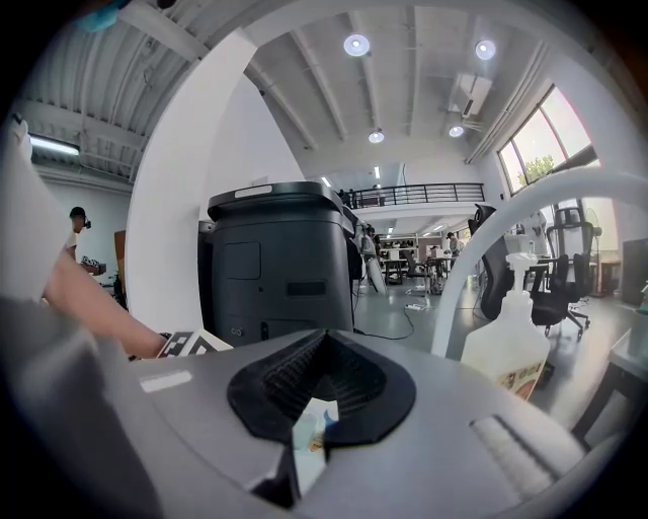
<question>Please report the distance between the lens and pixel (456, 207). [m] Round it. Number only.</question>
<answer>4.2</answer>
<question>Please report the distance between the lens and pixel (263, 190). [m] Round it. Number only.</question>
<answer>0.4</answer>
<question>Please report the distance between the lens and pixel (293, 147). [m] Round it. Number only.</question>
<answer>5.1</answer>
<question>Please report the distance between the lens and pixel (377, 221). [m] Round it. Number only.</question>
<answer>5.6</answer>
